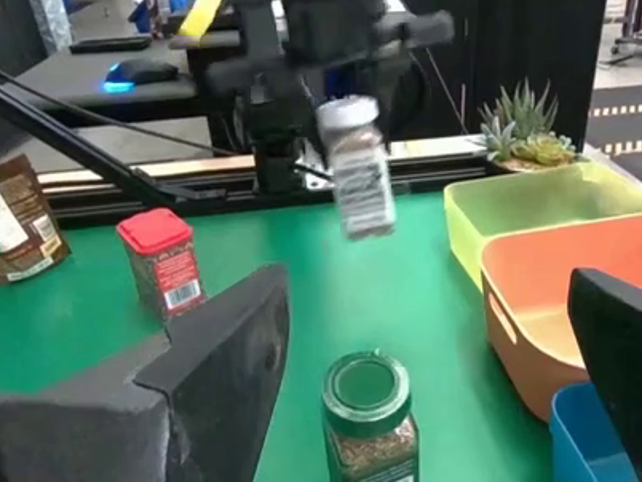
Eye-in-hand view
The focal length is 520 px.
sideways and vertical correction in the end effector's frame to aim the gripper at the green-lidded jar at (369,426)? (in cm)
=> It's 1.9 cm left and 12.9 cm down.
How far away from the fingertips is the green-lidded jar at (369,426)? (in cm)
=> Around 15.9 cm to the green-lidded jar at (369,426).
